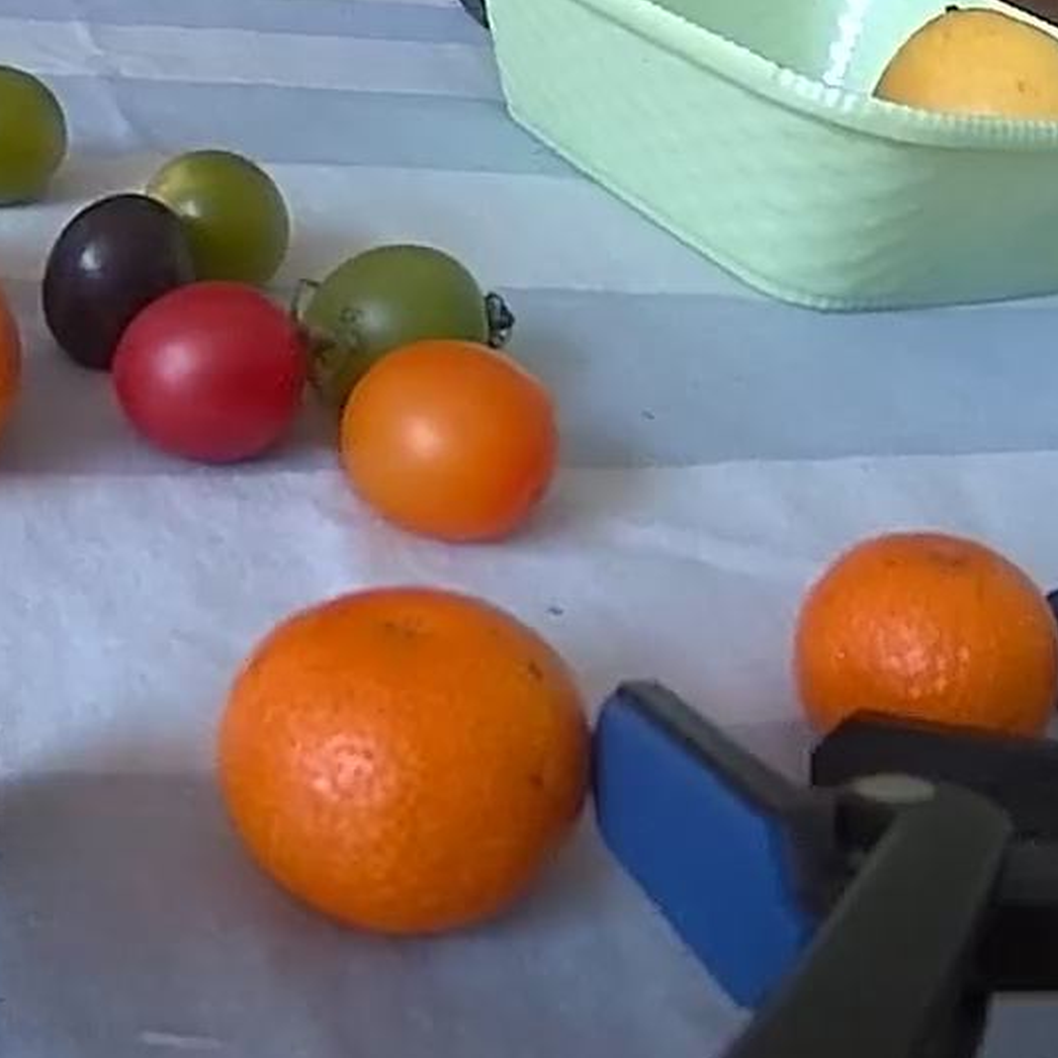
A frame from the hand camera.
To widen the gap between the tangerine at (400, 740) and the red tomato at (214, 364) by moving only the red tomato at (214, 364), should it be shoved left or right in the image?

Left.

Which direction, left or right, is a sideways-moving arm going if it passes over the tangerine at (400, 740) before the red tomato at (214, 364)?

Left.

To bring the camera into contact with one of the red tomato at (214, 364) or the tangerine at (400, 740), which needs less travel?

The tangerine.

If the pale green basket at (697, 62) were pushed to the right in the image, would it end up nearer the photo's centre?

No.

